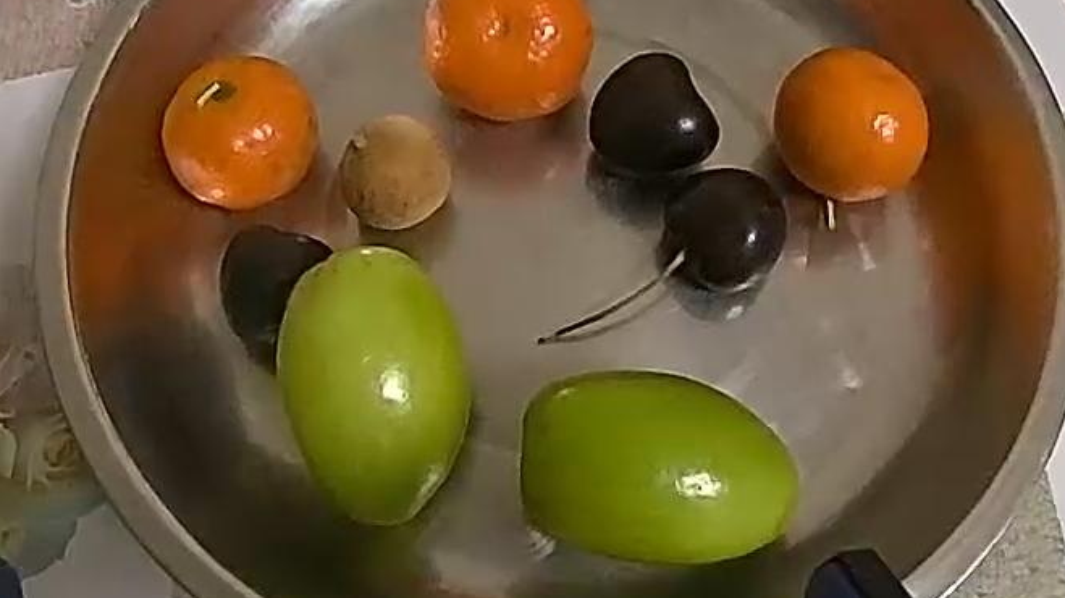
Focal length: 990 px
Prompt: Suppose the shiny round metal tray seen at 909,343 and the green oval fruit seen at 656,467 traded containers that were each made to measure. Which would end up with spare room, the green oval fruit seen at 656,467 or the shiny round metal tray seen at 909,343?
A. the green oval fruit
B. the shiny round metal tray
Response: A

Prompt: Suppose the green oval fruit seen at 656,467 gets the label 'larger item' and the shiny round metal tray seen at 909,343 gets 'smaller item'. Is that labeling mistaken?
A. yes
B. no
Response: A

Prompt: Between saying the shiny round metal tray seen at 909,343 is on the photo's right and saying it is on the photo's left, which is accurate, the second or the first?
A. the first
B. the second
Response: A

